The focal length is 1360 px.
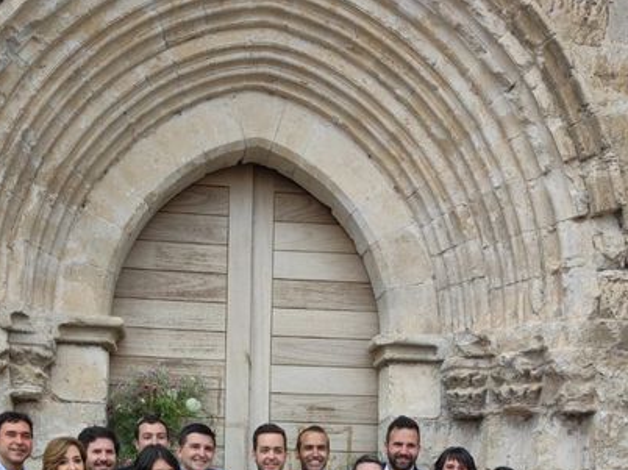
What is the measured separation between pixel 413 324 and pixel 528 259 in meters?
0.77

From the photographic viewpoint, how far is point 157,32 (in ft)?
23.5

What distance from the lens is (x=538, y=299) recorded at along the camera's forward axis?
7.06 meters

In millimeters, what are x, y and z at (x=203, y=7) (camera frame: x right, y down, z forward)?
(-586, -1213, 7236)

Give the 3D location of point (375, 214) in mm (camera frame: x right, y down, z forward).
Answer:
(342, -112, 7542)

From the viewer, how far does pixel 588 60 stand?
23.3 ft

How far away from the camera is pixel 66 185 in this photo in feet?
23.4

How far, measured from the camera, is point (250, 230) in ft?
25.5

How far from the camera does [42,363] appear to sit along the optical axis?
6.87m

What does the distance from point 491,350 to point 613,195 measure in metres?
1.02

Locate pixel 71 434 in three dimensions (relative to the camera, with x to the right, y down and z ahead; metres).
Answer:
(-1.27, 1.04, 7.02)

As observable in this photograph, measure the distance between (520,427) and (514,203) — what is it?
1169 mm

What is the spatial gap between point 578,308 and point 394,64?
165 cm

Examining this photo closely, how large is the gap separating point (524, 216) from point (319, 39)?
4.82ft

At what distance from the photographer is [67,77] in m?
7.00

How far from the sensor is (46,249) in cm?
707

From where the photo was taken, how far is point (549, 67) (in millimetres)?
7072

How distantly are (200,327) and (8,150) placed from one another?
1527mm
